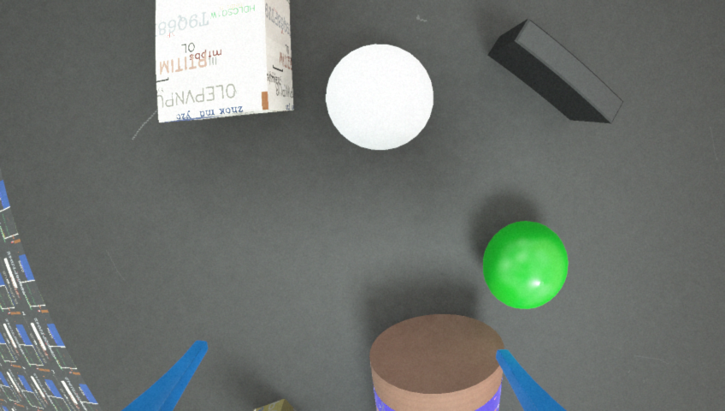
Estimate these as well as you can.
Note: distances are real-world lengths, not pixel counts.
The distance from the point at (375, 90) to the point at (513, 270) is 9 cm.
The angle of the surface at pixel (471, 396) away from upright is 71 deg.
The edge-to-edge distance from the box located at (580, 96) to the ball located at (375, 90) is 3 cm.
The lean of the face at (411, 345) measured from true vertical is 0 deg.
